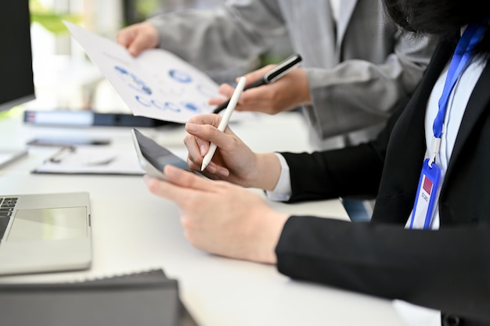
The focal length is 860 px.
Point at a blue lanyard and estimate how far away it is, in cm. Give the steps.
Pixel: (454, 75)
Opposite edges: (429, 164), (474, 23)
Span in pixels = sqrt((474 - 429)^2 + (164 - 23)^2) = 148 px
Actual span ≈ 19.9 cm
Distance = focal length * actual span / span in pixels = 860 * 19.9 / 148 = 115.6 cm
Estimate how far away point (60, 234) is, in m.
1.078
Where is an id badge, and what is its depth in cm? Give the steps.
Pixel: (426, 196)
Opposite edges: (419, 228), (433, 163)
Span in pixels = sqrt((433 - 419)^2 + (228 - 163)^2) = 66 px
Actual span ≈ 9.3 cm
Distance = focal length * actual span / span in pixels = 860 * 9.3 / 66 = 121.2 cm
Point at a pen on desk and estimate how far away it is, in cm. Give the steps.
Pixel: (225, 120)
Opposite edges: (201, 170), (244, 77)
Span in pixels = sqrt((244 - 201)^2 + (170 - 77)^2) = 102 px
Actual span ≈ 14.8 cm
Distance = focal length * actual span / span in pixels = 860 * 14.8 / 102 = 124.8 cm
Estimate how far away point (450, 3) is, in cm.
107.1
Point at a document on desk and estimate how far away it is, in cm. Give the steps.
Pixel: (151, 80)
Opposite edges: (65, 23), (251, 116)
Span in pixels = sqrt((251 - 65)^2 + (116 - 23)^2) = 208 px
Actual span ≈ 35.1 cm
Distance = focal length * actual span / span in pixels = 860 * 35.1 / 208 = 145.1 cm
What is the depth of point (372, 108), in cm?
157.1
